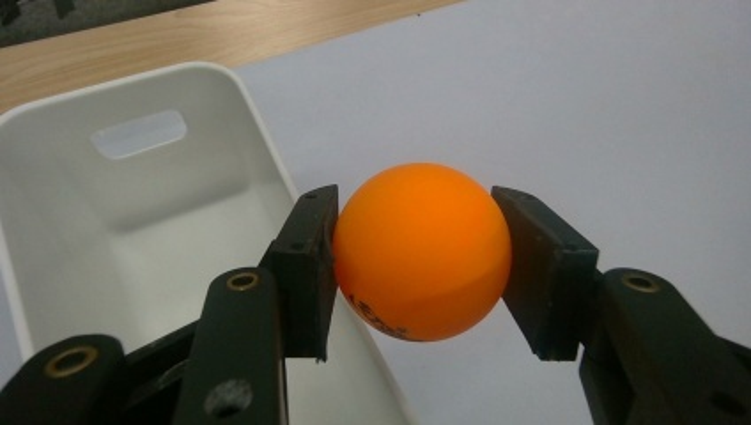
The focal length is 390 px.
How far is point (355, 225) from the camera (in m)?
0.09
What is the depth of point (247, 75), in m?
0.30
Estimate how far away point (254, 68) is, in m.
0.30
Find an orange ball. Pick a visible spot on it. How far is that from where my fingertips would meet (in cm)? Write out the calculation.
Where the fingertips would meet: at (409, 219), depth ≈ 11.2 cm
Orange ball: at (420, 232), depth ≈ 7.9 cm
Forward = object depth - fingertip depth = 7.9 - 11.2 = -3.3 cm
Right of the fingertips ≈ -0.1 cm
Down from the fingertips ≈ 0.2 cm
Distance = √(forward² + right² + down²) = √((-3.3)² + (-0.1)² + 0.2²) = 3.3 cm
